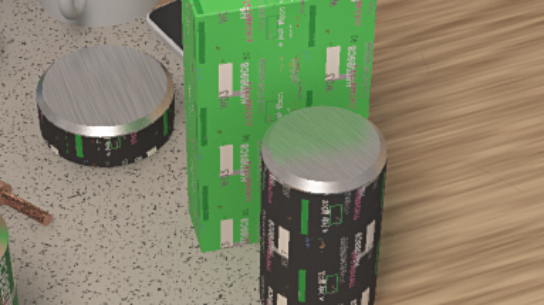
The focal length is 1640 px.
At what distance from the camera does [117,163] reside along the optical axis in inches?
39.46

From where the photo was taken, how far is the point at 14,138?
1.03 meters

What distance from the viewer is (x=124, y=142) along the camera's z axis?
992 mm

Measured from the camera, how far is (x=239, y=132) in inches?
35.42

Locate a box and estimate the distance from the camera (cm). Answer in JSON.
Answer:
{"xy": [266, 73], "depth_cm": 87.5}
